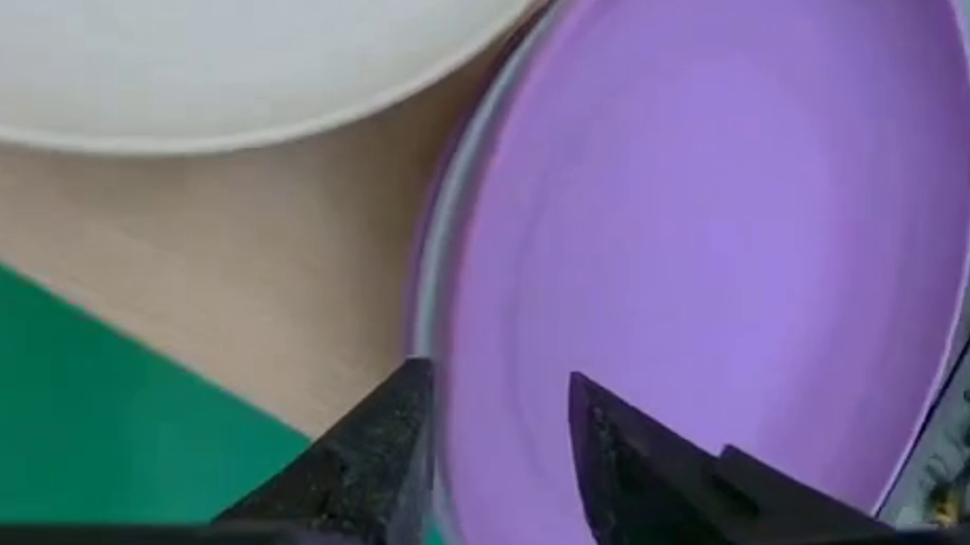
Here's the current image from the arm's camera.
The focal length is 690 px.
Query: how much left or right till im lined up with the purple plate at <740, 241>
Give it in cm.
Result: Right: 8.8 centimeters
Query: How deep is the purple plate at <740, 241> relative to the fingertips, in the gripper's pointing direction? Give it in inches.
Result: About 4.2 inches
